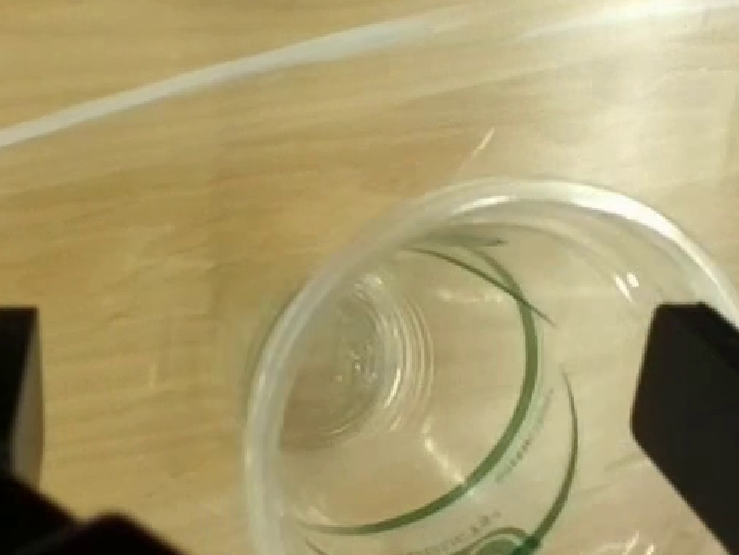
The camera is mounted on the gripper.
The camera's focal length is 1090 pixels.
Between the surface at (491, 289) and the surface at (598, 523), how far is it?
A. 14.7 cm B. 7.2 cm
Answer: B
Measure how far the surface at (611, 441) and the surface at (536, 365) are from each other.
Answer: 3.1 cm
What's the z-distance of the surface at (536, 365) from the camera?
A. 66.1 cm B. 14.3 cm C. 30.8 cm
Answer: C
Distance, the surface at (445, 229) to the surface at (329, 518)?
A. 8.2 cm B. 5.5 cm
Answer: A
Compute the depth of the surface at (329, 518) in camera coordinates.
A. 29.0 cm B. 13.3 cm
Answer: A
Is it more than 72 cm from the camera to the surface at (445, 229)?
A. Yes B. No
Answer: B
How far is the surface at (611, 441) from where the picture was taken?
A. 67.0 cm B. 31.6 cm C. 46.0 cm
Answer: B
